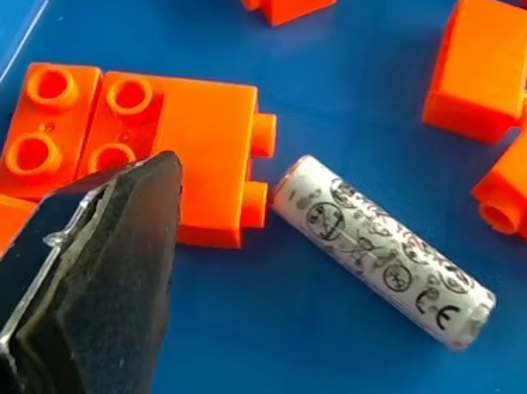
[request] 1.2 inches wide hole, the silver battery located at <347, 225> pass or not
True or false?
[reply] True.
